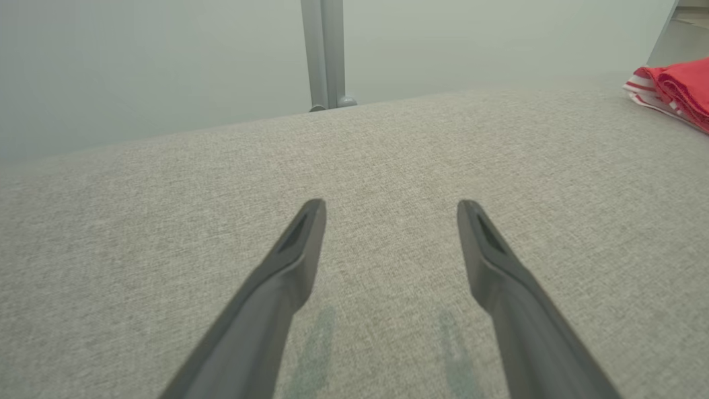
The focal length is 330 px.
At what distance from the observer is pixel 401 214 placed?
176mm

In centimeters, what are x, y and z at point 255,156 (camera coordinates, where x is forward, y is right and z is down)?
(22.3, -6.5, -2.9)

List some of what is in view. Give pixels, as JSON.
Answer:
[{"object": "grey post", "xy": [324, 34]}]

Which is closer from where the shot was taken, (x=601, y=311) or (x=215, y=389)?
(x=215, y=389)

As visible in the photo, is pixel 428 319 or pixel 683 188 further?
pixel 683 188

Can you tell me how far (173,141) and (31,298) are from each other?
0.437 ft

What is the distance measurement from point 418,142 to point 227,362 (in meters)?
0.199

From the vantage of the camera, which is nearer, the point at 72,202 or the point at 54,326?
the point at 54,326

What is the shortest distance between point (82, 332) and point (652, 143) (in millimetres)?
385

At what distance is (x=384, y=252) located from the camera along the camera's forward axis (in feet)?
0.512

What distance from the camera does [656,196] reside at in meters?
0.194

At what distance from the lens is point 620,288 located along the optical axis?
0.457 ft

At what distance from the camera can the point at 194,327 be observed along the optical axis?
0.129 meters

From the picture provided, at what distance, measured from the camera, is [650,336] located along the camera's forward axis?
12.3 centimetres

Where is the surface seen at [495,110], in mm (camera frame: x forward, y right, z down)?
(288, 128, -82)

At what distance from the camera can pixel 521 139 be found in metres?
0.243

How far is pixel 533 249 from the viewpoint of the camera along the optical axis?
0.155 m
